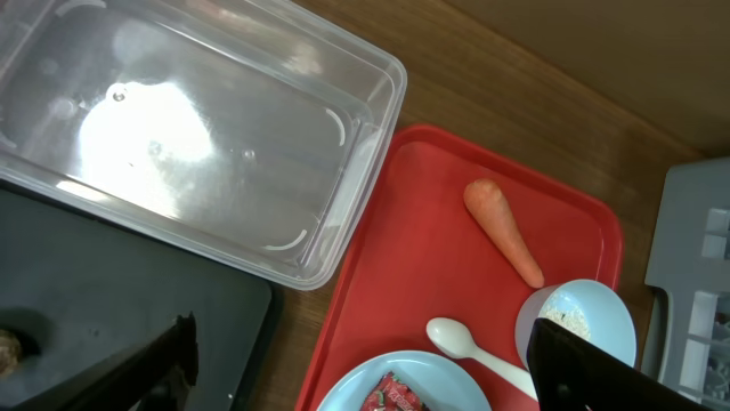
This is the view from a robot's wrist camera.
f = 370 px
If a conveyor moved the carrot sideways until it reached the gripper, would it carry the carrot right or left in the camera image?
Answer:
left
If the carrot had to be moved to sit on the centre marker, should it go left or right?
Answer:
left
